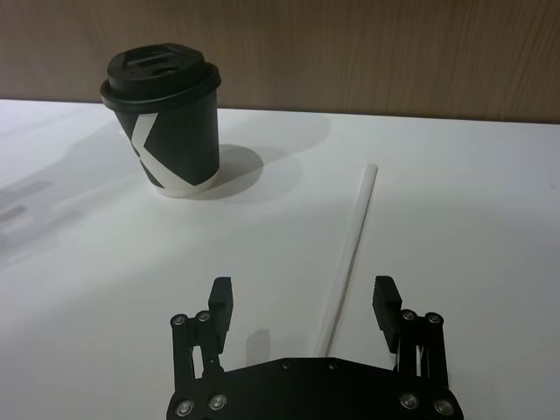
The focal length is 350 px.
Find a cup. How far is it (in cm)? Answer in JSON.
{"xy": [158, 87], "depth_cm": 23.5}
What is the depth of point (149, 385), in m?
0.184
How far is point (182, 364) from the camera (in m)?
0.132
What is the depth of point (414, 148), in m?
0.357
